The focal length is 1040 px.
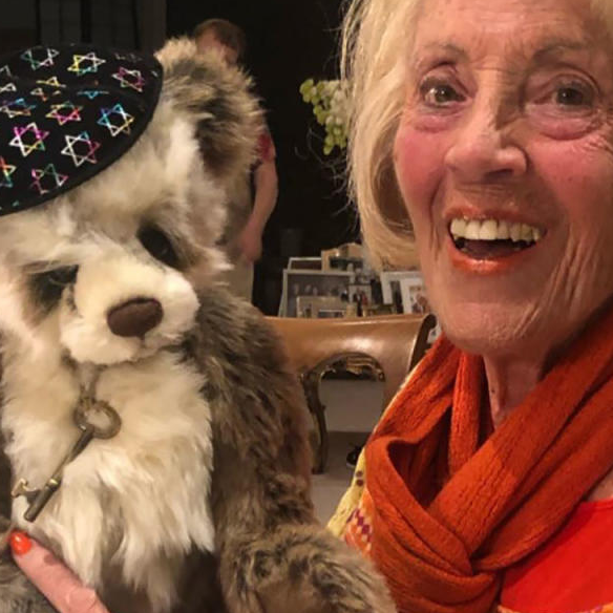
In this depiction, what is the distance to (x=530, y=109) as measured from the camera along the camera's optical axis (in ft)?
2.72

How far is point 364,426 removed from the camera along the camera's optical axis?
3472mm

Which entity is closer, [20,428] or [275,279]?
[20,428]

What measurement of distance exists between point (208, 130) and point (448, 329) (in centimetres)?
27

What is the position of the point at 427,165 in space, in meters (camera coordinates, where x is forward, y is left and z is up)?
(0.89, -0.10, 0.12)

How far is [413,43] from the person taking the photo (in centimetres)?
94

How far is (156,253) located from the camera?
0.76 meters

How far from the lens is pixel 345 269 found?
398 cm

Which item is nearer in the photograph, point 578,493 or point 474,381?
point 578,493

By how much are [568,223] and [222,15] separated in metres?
3.84

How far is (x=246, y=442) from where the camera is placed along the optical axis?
0.78 metres

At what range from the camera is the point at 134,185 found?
0.73 m

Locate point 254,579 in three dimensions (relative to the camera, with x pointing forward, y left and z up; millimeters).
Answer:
(748, 38, -199)

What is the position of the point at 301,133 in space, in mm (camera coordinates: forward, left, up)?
(4566, 19, 751)

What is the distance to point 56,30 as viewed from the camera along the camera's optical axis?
4.27 m

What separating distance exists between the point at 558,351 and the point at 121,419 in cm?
40

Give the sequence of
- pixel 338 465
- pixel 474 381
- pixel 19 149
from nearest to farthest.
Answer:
pixel 19 149
pixel 474 381
pixel 338 465

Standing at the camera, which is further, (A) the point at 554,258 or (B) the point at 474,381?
(B) the point at 474,381

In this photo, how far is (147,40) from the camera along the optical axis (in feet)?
14.5

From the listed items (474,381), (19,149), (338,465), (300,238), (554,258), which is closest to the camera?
(19,149)

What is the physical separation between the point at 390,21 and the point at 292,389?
41 centimetres

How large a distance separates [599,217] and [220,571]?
1.34 ft

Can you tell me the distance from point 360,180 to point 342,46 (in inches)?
9.0
